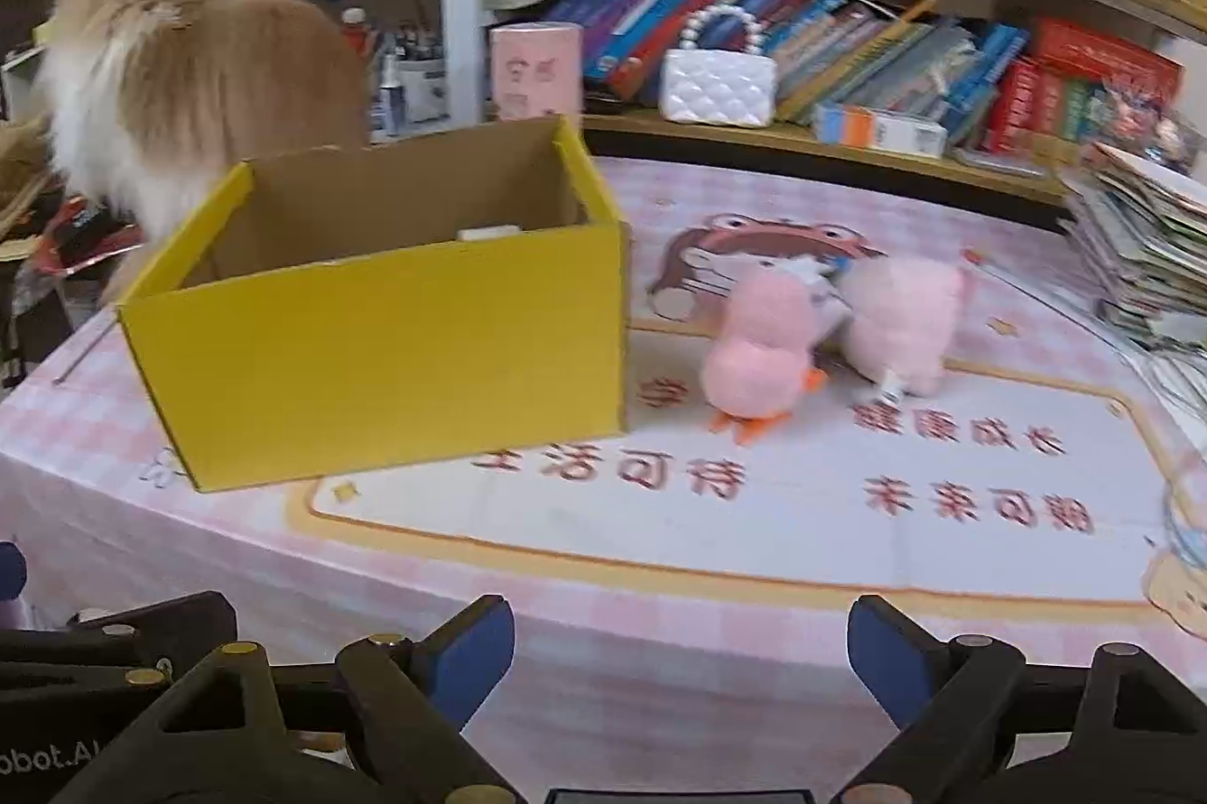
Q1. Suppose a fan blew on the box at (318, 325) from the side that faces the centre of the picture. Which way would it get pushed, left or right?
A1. left

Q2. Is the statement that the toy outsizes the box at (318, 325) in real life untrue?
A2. yes

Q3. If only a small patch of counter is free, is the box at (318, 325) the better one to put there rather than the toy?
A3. no

